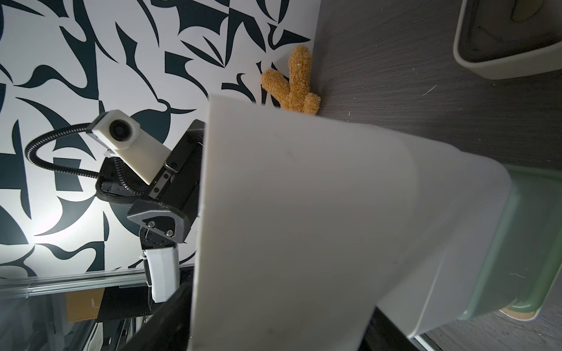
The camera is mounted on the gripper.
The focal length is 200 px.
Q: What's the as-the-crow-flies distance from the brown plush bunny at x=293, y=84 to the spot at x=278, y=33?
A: 21.0 cm.
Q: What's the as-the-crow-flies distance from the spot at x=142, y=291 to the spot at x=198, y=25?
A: 92.3 cm.
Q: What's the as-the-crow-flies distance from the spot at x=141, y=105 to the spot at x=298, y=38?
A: 57.4 cm.
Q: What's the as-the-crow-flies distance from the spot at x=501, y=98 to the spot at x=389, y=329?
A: 37.1 cm.
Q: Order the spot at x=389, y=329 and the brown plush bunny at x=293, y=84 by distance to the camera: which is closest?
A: The spot at x=389, y=329.
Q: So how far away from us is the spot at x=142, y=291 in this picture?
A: 76.8 cm.
